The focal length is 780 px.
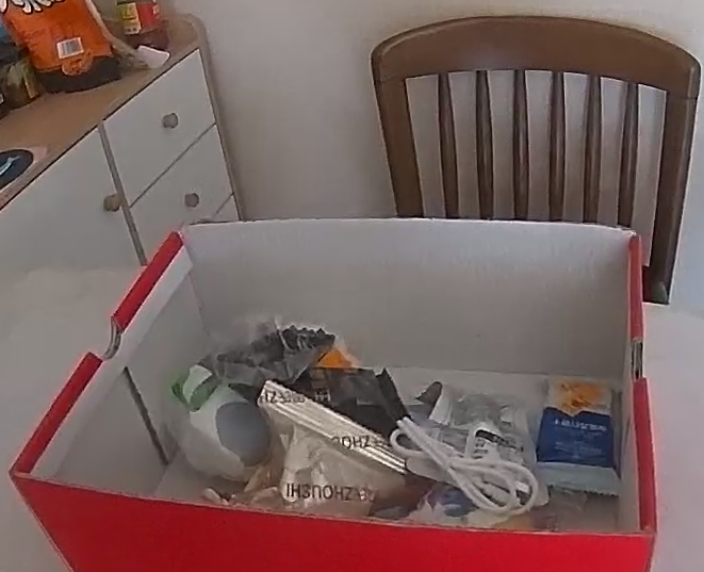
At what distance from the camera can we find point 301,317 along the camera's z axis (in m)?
0.506

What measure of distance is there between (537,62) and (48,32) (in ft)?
2.249

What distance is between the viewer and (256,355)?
43.3 cm

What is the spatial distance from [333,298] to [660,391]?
0.212 meters

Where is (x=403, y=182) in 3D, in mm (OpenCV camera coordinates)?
(76, -158, 1197)

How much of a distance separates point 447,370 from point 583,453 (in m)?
0.123

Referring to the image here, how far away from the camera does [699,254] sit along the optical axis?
3.858 ft

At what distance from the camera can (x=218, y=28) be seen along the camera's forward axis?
120.5 cm

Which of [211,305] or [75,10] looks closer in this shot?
[211,305]

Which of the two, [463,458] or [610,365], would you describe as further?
[610,365]

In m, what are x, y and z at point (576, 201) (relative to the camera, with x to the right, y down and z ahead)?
(0.335, -0.134, 1.164)

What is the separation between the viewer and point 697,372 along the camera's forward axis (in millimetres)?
474

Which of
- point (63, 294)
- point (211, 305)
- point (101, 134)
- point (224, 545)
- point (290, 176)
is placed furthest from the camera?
point (290, 176)

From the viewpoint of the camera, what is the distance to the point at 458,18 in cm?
109.2

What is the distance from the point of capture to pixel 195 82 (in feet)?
3.942

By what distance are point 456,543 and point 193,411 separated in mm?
188

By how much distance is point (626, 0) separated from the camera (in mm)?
999

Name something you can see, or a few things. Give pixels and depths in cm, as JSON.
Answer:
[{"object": "orange snack bag", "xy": [43, 13], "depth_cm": 102.4}, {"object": "white sideboard", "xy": [138, 162], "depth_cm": 107.0}]
